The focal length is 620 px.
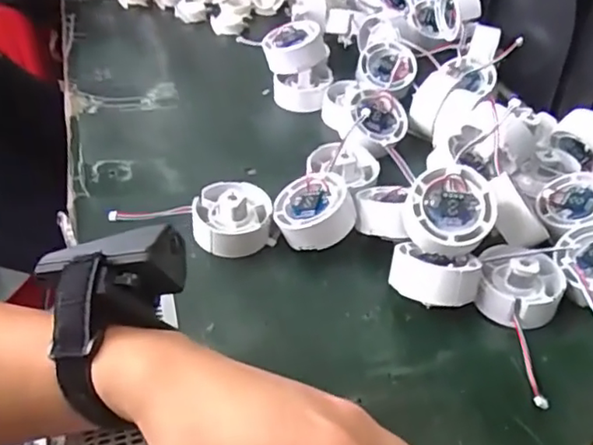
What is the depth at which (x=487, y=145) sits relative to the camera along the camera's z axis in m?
0.471

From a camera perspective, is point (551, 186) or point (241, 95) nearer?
point (551, 186)

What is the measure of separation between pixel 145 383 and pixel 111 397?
1.8 cm

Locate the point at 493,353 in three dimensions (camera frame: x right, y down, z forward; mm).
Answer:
(117, 78, 368)

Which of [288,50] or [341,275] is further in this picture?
[288,50]

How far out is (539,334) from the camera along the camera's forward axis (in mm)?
387

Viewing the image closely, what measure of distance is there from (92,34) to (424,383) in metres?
0.539

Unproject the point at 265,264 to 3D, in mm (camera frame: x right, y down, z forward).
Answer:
(-21, 29, 428)

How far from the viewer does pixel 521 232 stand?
16.40 inches

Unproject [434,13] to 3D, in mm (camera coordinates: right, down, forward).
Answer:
(145, -219, 649)

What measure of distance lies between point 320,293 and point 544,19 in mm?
410

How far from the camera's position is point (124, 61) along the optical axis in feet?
2.058

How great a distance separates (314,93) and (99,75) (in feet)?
0.701

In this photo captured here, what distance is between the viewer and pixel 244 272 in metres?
0.423

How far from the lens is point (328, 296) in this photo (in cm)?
40.3

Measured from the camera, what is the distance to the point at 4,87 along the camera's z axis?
948 millimetres

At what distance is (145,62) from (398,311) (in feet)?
1.246

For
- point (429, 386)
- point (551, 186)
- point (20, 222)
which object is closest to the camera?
point (429, 386)

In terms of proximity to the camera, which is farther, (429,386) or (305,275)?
(305,275)

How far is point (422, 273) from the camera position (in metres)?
0.377

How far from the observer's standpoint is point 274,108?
0.591 metres

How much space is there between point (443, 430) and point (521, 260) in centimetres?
12.3

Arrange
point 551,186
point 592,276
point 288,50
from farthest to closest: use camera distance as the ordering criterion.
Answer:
point 288,50
point 551,186
point 592,276
